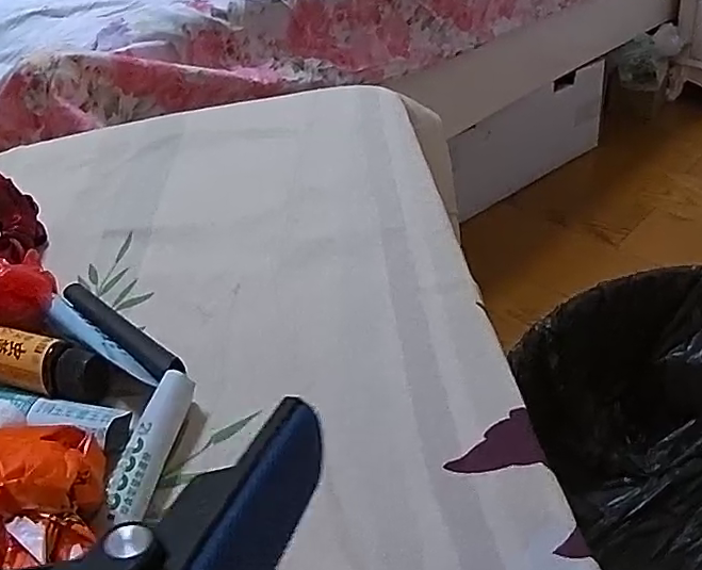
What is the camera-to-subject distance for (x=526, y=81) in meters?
1.245

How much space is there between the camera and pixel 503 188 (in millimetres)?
1394

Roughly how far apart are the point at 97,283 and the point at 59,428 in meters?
0.119

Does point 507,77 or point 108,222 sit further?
point 507,77

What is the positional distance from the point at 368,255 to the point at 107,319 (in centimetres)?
12.2

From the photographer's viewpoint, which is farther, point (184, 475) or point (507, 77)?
point (507, 77)

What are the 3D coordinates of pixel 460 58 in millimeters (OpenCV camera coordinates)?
(178, -391, 1078)

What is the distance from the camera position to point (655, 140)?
1545 millimetres

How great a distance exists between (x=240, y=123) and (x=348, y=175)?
0.374ft

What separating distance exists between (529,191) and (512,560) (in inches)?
52.63

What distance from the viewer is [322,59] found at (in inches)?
34.09

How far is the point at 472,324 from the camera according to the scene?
25.4cm

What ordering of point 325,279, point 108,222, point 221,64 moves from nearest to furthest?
point 325,279 < point 108,222 < point 221,64

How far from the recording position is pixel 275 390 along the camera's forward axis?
0.801ft

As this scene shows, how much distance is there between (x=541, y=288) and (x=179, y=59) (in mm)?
772

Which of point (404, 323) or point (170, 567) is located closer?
point (170, 567)

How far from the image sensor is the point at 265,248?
0.313m

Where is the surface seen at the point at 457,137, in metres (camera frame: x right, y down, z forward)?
(0.199, -0.280, 1.223)

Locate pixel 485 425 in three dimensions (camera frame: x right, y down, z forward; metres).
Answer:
(0.044, 0.048, 0.216)

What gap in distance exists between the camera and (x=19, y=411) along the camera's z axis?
224 millimetres

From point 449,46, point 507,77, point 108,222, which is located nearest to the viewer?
point 108,222

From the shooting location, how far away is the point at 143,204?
36.4 centimetres

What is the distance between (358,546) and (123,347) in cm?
13.2
